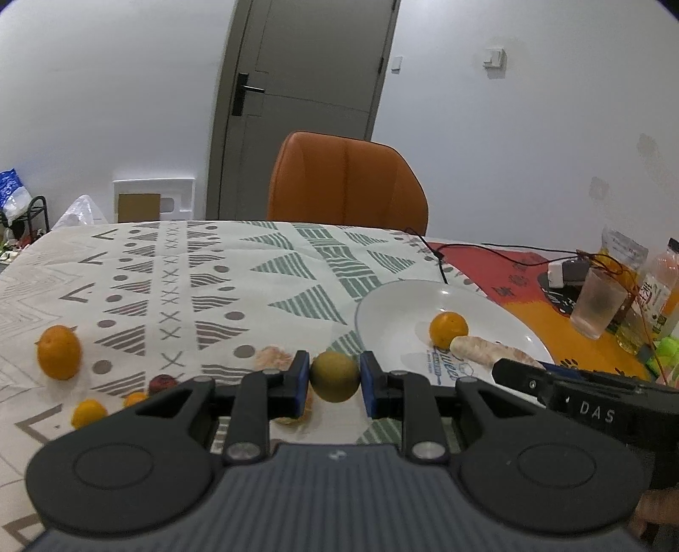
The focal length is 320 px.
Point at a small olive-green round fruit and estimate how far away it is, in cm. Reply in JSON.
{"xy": [334, 375], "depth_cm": 12.7}
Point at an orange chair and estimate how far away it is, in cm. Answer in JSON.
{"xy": [346, 183], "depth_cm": 83.8}
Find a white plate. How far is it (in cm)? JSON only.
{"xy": [395, 305], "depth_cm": 32.2}
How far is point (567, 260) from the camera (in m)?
0.551
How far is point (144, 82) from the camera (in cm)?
111.4
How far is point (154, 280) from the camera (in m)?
0.313
